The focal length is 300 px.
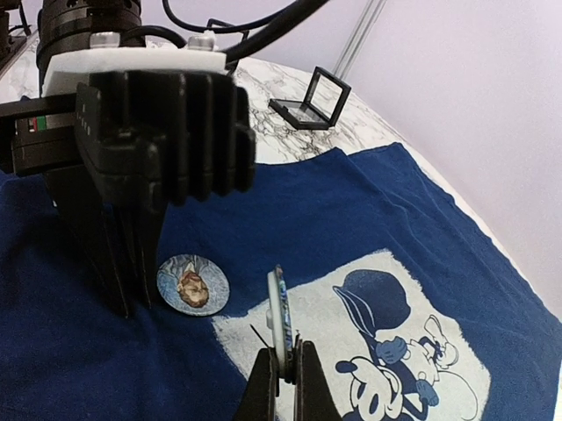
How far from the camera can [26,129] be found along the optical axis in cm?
8.2

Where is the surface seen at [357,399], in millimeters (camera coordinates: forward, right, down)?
(151, 50, 114)

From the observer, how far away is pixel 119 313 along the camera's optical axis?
13.5 centimetres

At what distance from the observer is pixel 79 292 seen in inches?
5.26

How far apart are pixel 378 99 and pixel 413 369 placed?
64.5 cm

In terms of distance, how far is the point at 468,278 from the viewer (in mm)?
291

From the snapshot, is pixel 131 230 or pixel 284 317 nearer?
pixel 284 317

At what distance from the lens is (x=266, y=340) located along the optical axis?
6.35 inches

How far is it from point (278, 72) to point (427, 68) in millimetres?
328

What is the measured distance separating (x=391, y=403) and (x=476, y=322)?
0.15 metres

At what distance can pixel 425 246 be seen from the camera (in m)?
0.30

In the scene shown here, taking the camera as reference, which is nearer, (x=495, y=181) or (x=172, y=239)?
(x=172, y=239)

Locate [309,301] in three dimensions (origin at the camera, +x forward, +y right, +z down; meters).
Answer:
(0.194, 0.024, 0.062)

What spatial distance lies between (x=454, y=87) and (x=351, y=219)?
1.476ft

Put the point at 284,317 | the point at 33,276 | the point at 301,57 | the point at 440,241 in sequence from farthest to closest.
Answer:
the point at 301,57 > the point at 440,241 > the point at 33,276 > the point at 284,317

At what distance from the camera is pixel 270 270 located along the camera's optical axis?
0.658 ft

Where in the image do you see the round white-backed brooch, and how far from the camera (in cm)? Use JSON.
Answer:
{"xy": [278, 322], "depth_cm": 9.0}

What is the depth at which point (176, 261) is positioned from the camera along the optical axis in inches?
6.88
